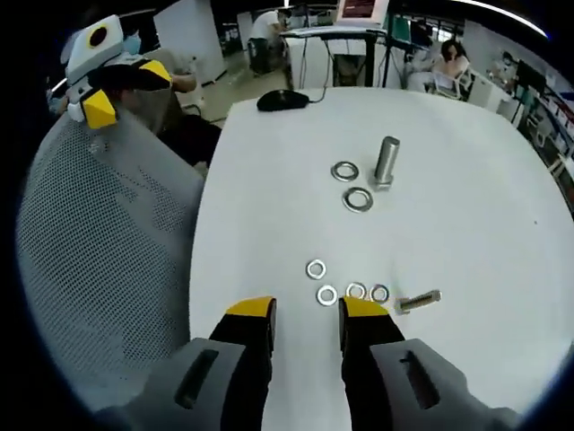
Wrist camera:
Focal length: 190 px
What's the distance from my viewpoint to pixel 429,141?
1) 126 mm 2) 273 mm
2
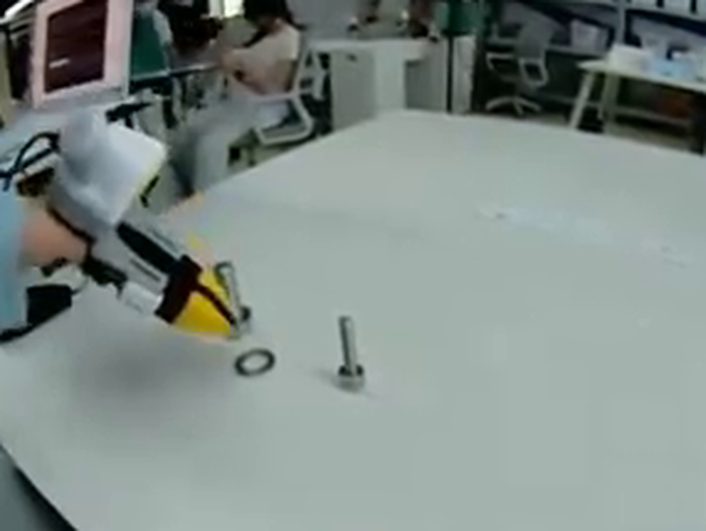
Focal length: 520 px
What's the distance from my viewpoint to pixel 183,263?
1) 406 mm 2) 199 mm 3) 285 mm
1
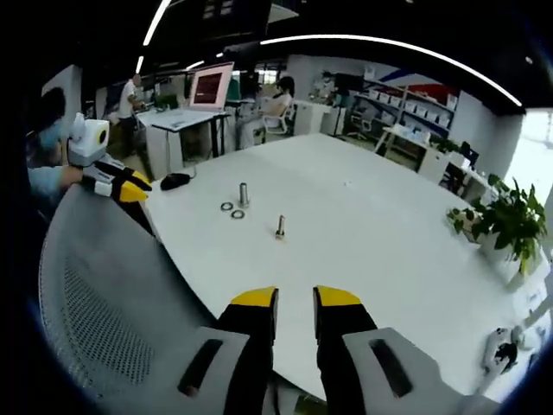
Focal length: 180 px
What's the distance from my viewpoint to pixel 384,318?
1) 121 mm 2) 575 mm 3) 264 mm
3
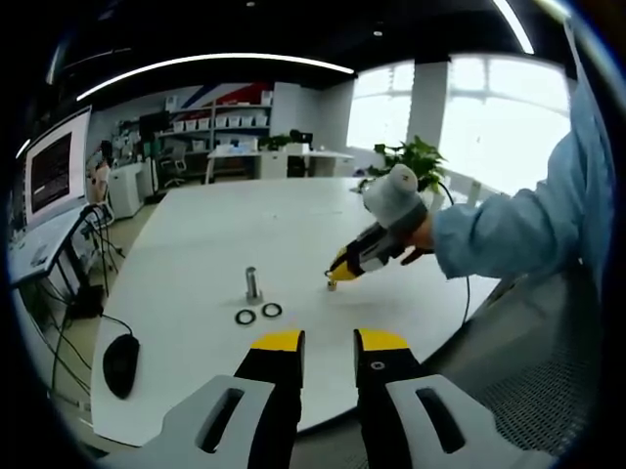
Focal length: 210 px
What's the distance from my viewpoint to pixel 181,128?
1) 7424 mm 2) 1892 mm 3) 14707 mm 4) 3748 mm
4
